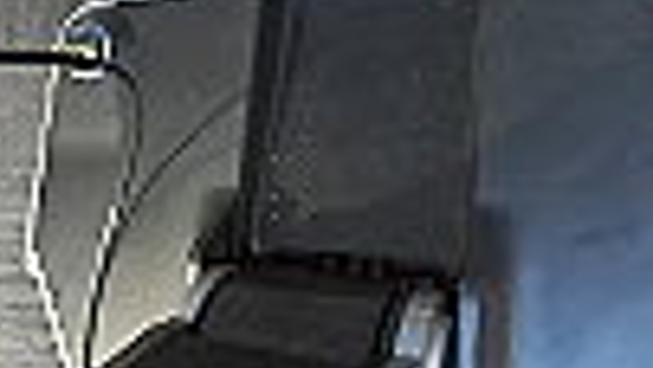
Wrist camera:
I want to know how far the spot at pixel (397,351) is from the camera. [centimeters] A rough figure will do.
The depth is 33cm.
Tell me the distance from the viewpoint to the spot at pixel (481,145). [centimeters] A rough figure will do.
It's 40cm away.
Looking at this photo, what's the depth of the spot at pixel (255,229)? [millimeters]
The depth is 486mm.
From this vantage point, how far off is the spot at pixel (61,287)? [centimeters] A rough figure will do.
It's 54cm away.
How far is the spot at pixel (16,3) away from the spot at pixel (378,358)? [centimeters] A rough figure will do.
Just about 91cm.
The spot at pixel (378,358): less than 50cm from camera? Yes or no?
yes
